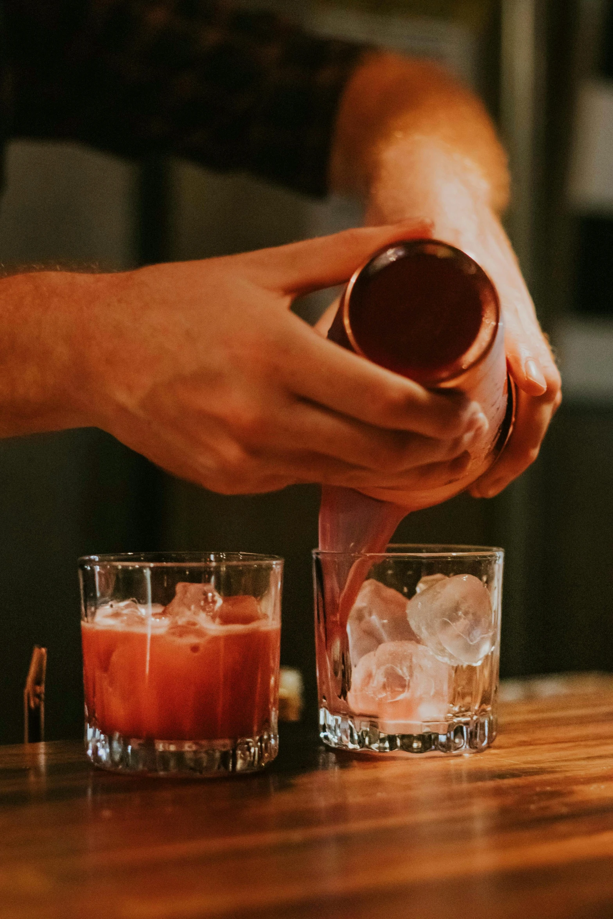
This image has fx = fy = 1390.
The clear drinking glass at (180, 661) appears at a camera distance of 60.0 centimeters.
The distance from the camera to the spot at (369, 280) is 53.1 centimeters.
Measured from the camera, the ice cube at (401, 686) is 62.2 centimeters away.
